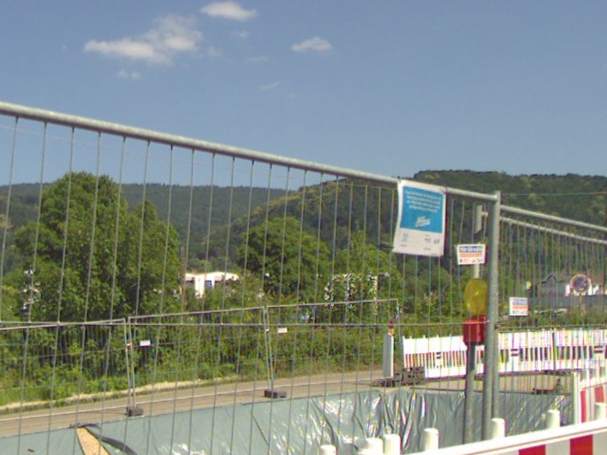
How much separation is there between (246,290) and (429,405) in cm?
837

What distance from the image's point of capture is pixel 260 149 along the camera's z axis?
3.12 m

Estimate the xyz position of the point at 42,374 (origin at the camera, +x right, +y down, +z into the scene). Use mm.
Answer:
(-7049, 3845, 22360)

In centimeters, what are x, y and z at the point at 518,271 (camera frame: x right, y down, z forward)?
(112, 24, 499)

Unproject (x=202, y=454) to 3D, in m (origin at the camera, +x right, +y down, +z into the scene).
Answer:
(-1.87, 4.17, 16.05)

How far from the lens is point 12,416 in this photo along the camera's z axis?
1829 centimetres

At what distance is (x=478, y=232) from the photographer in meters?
4.73

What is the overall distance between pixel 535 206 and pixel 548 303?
2506 centimetres

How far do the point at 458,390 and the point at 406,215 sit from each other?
52.2 ft

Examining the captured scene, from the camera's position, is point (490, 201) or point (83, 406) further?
point (83, 406)

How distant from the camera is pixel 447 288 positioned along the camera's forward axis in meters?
32.8

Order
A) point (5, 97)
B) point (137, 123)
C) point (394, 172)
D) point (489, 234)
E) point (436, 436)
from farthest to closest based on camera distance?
point (436, 436)
point (489, 234)
point (394, 172)
point (137, 123)
point (5, 97)

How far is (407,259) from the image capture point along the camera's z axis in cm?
396

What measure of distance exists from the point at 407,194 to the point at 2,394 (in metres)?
19.0

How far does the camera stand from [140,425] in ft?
52.9

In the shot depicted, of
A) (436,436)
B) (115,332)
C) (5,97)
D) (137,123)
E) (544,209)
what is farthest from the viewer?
(115,332)

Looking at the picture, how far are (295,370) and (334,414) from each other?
5551 mm

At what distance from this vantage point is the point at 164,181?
263 centimetres

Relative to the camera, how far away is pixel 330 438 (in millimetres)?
18120

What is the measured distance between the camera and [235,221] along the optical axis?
3.06 m

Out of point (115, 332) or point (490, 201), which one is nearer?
point (490, 201)

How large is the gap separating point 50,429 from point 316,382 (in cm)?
669

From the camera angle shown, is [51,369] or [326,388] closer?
[326,388]
